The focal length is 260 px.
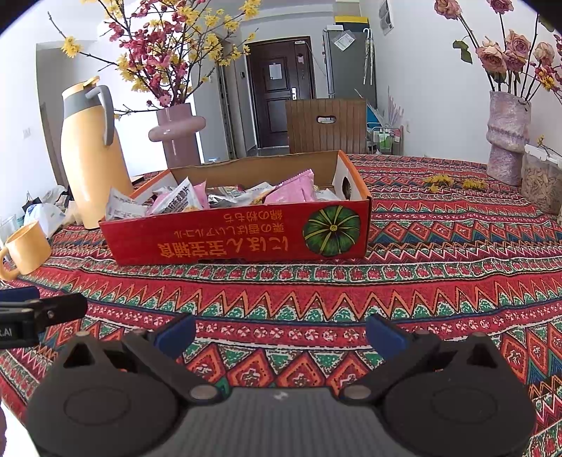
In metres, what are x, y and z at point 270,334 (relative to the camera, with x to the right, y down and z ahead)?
(-0.009, 0.064, 0.203)

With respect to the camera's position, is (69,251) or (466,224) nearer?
(466,224)

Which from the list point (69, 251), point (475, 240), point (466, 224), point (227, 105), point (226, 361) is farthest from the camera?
point (227, 105)

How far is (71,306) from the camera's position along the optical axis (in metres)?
0.132

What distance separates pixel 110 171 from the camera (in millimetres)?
416

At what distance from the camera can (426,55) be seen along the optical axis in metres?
1.005

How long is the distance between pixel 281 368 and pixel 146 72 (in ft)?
1.920

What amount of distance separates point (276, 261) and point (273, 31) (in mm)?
4777

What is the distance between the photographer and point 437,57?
2.921 feet

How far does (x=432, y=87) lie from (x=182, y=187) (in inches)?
59.55

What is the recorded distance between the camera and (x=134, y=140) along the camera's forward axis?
2.521m

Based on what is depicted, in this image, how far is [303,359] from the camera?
180 millimetres

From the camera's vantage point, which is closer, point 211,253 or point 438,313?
point 438,313

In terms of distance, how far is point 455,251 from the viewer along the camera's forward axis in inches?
10.43

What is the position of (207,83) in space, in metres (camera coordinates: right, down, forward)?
(-0.911, -2.083, 2.607)

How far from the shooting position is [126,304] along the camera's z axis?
24.4 cm

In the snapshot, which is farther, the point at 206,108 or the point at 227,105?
the point at 227,105

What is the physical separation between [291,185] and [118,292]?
0.243m

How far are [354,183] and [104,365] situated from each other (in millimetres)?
306

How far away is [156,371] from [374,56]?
3.261 m

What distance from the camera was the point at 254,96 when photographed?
406.0 cm

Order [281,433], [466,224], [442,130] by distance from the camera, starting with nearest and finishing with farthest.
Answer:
[281,433], [466,224], [442,130]

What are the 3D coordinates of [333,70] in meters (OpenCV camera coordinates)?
(0.594, -2.085, 2.401)
